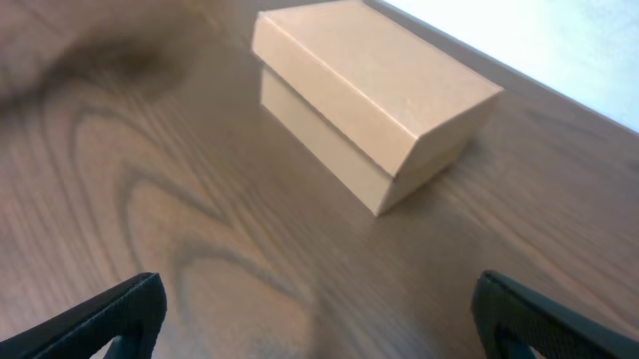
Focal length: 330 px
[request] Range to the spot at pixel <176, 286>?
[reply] 23.5 cm.
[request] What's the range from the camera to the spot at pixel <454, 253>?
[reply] 28.9 cm.
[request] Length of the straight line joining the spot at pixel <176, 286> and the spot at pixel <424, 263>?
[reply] 20.0 cm.
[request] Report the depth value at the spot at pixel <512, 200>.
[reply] 34.2 cm.
